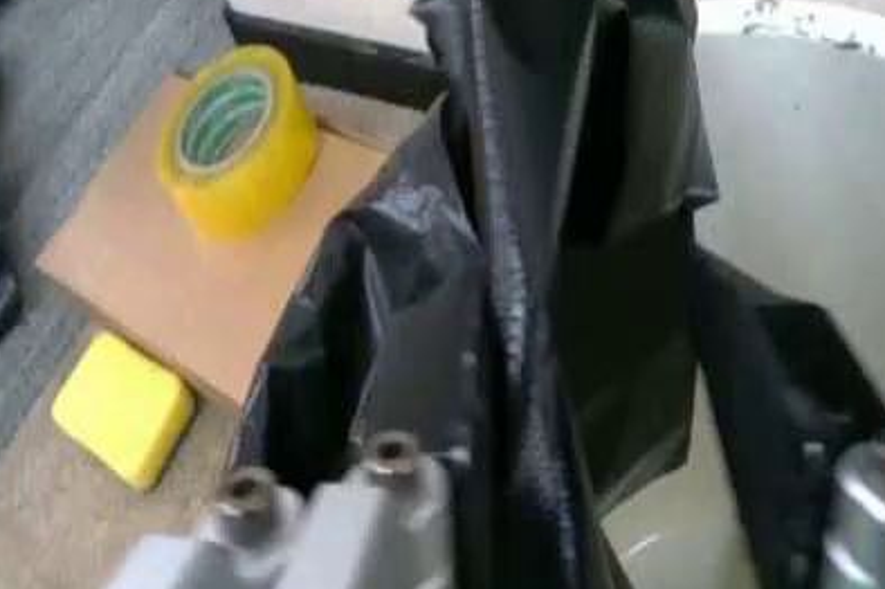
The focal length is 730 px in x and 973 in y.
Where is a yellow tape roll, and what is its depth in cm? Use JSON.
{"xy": [239, 142], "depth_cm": 60.6}
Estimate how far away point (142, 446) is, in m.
0.580
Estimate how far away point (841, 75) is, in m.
0.220
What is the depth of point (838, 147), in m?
0.232
